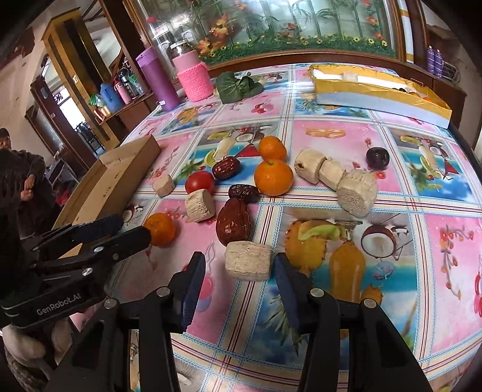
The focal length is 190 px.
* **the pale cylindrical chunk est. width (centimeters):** 3.3
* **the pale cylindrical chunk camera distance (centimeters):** 11.9
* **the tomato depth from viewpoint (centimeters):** 18.0
